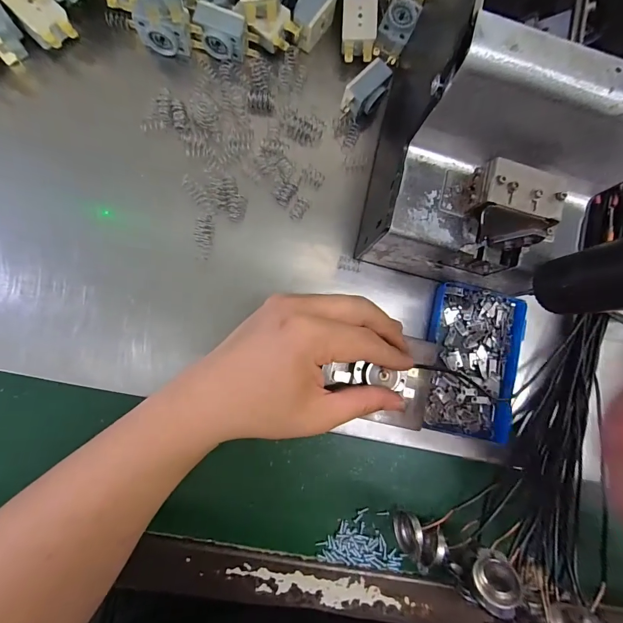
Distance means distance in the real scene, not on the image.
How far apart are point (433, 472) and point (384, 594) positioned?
0.102m

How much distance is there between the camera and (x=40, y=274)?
0.836ft

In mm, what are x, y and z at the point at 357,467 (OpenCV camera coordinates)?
(37, 127, 291)

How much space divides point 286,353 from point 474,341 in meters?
0.170

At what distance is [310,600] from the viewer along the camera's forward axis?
27.7 centimetres

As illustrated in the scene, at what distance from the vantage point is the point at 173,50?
0.278 meters

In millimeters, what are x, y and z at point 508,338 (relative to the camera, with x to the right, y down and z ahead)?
(157, 21, 287)

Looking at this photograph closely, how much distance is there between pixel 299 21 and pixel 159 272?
219mm

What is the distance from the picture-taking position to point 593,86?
15.6cm

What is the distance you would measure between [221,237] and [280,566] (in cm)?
26.0

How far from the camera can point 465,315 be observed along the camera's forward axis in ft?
0.938

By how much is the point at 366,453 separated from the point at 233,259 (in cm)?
19.1

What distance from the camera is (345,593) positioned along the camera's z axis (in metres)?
0.281

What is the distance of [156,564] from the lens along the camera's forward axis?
26.4 cm

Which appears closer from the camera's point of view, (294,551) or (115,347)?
(115,347)

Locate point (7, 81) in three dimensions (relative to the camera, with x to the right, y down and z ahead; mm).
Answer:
(-230, -174, 272)

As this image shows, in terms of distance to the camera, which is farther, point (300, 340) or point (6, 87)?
point (6, 87)

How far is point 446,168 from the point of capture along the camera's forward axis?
8.51 inches

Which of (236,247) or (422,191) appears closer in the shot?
(422,191)

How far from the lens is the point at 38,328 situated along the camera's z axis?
249 millimetres

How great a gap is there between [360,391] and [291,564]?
0.160m
